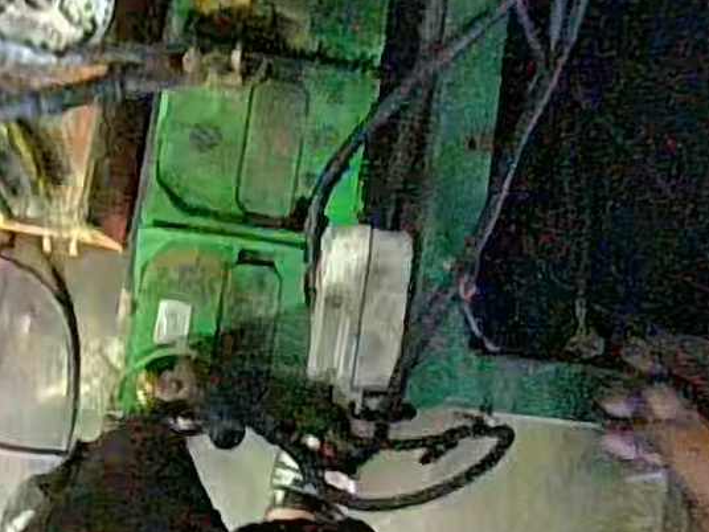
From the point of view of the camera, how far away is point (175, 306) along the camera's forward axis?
0.693 meters

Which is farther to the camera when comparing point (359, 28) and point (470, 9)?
point (359, 28)

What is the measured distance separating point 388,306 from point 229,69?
0.248m

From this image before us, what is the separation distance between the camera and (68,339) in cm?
124.1

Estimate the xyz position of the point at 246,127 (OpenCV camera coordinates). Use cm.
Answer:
(-8.4, -10.7, 70.9)

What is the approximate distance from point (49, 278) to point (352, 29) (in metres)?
0.685

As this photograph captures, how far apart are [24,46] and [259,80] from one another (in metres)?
0.219

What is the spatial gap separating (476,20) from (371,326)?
0.204m

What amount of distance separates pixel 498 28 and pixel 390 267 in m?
0.165

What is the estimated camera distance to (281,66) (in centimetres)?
71.9

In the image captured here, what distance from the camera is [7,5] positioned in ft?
2.530

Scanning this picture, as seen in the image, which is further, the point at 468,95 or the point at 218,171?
the point at 218,171

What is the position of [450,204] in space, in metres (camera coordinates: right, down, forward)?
(0.060, -0.037, 0.559)

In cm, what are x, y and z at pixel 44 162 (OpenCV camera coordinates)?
(-27.1, -9.0, 79.7)

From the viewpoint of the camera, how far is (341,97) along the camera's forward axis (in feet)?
2.394

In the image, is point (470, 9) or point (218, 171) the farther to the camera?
point (218, 171)

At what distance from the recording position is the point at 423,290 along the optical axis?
561 millimetres

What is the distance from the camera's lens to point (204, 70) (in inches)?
27.08

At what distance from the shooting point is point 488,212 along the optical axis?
0.551 metres

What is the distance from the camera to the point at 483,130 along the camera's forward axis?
22.17 inches

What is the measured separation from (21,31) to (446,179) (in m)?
0.425
